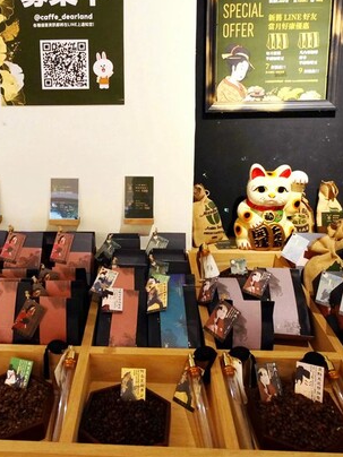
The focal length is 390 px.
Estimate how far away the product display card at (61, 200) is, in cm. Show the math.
Edges: (63, 178), (63, 223)
Real size ≈ 15.5 cm
Size in the image = 223 - 178 = 45 px
Distance from the camera = focal length * real size / size in the image = 390 * 15.5 / 45 = 134.3 cm
